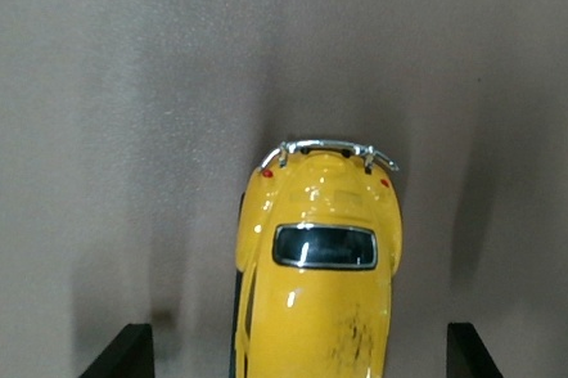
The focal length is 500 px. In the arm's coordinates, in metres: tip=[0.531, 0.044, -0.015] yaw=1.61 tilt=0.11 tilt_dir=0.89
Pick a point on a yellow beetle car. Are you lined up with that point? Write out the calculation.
Yellow beetle car: pixel (319, 228)
Going straight down, the gripper lands at: (301, 332)
Offset right in the image ≈ 0.005 m
Offset up in the image ≈ 0.048 m
Image right, in the arm's axes = (cos(yaw), sin(yaw)) = (cos(1.61), sin(1.61)) = (-0.039, 0.999)
Image up, in the arm's axes = (-sin(yaw), cos(yaw)) = (-0.999, -0.039)
Move = offset right · image right + offset up · image up = 0.005 · (-0.039, 0.999) + 0.048 · (-0.999, -0.039) = (-0.048, 0.003) m
Target = tip + move = (0.531, 0.044) + (-0.048, 0.003) = (0.483, 0.047) m
Distance to move = √((-0.048)² + 0.003²) = 0.048 m
Lined up (within 0.02 m)? 0.048 ≥ 0.02, so no
